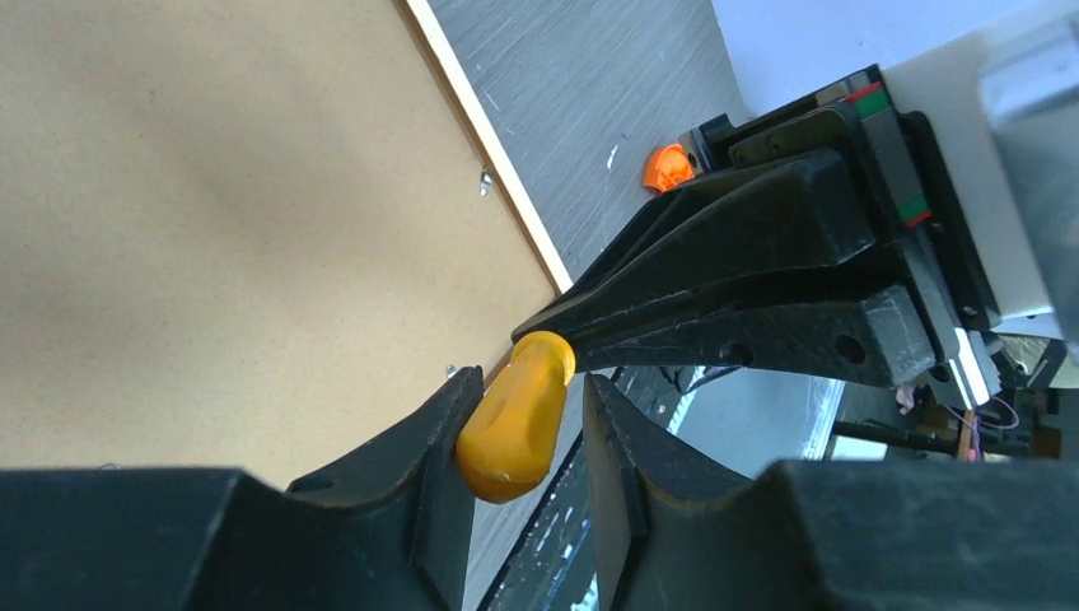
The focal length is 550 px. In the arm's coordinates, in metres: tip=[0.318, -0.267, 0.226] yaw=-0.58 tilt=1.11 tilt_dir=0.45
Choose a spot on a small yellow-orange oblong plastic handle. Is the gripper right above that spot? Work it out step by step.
Small yellow-orange oblong plastic handle: pixel (507, 438)
Spot straight below the gripper: (530, 374)
Gap right in the image ≈ -0.033 m
Gap up in the image ≈ -0.008 m
Image right, in the arm's axes = (cos(yaw), sin(yaw)) = (cos(-0.58), sin(-0.58)) = (0.836, -0.548)
Image up, in the arm's axes = (-sin(yaw), cos(yaw)) = (0.548, 0.836)
Move = gap right × image right + gap up × image up = -0.033 × (0.836, -0.548) + (-0.008) × (0.548, 0.836) = (-0.032, 0.011) m
Goal = tip + move = (0.318, -0.267) + (-0.032, 0.011) = (0.286, -0.256) m
Length of the move = √((-0.032)² + 0.011²) = 0.034 m
Lined up (within 0.02 m)? 0.034 ≥ 0.02, so no
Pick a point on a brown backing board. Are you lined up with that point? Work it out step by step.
Brown backing board: pixel (264, 260)
Spot straight below the gripper: (530, 374)
Gap right in the image ≈ -0.001 m
Gap up in the image ≈ 0.044 m
Image right, in the arm's axes = (cos(yaw), sin(yaw)) = (cos(-0.58), sin(-0.58)) = (0.836, -0.548)
Image up, in the arm's axes = (-sin(yaw), cos(yaw)) = (0.548, 0.836)
Move = gap right × image right + gap up × image up = -0.001 × (0.836, -0.548) + 0.044 × (0.548, 0.836) = (0.023, 0.037) m
Goal = tip + move = (0.318, -0.267) + (0.023, 0.037) = (0.341, -0.230) m
Length of the move = √(0.023² + 0.037²) = 0.044 m
Lined up (within 0.02 m)? 0.044 ≥ 0.02, so no
